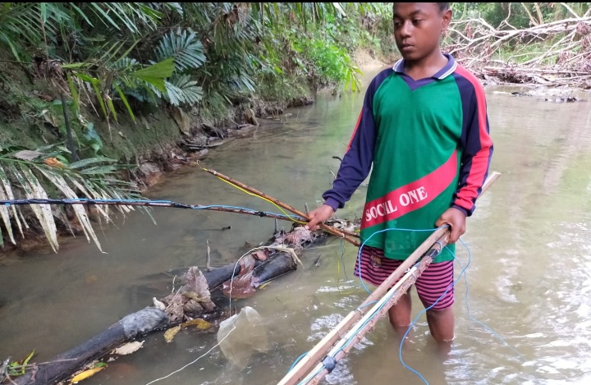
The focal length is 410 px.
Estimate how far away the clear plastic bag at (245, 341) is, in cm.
192.1
